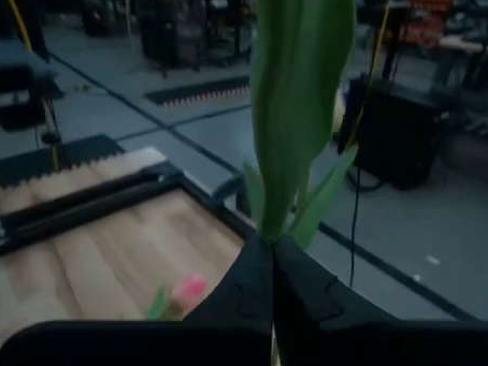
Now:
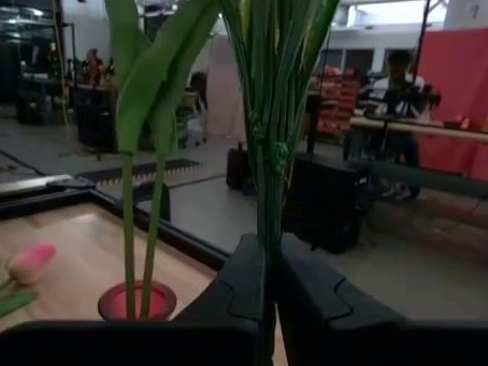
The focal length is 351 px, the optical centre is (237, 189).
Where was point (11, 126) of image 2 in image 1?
[79, 38]
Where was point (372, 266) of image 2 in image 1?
[441, 207]
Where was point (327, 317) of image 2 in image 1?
on the gripper
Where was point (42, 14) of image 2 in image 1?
out of view
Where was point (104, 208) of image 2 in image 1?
[192, 198]
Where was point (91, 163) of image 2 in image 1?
[158, 81]
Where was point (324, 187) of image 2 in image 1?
[399, 121]
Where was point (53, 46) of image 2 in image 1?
out of view
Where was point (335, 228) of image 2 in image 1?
[406, 164]
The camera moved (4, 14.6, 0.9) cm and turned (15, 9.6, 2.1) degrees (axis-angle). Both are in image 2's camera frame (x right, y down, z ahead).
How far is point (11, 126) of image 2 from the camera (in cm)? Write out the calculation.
Same point in image 1: (79, 38)
Lens distortion: small
With the camera's turn undone = (79, 38) rotated by (-15, -9.6, -2.1) degrees = (13, 136)
Shift in y = 136 − 126 = 10 px
Pixels from centre = 136 − 189 = -53 px
Depth = (focal length × move down − pixels from centre × move ahead) ÷ shift = (351 × 14.6 − (-53) × 0.9) ÷ 10 = (5124.6 − (-47.7)) ÷ 10 = 5172.3 ÷ 10 = 517.2 cm
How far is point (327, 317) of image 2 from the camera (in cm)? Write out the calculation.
Same point in image 1: it moves with the camera, so can't triangulate
Depth by eye ≈ 6.1 cm
